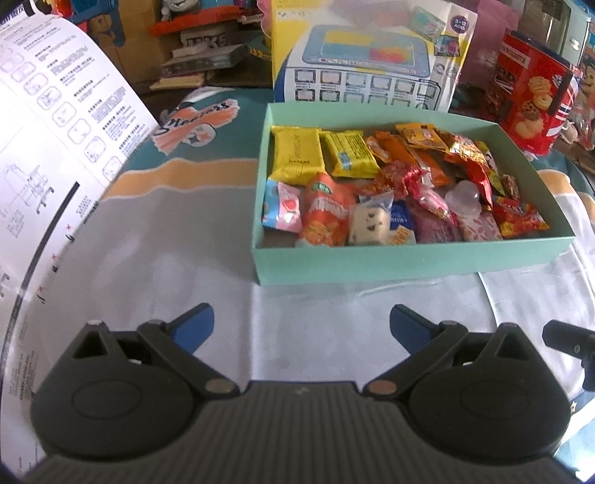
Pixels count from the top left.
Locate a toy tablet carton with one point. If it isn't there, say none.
(x=367, y=63)
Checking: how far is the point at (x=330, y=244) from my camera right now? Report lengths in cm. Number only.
26
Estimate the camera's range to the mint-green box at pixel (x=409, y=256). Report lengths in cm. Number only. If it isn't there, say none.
22
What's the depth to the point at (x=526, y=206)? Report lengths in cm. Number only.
29
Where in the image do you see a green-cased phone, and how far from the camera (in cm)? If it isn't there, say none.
none
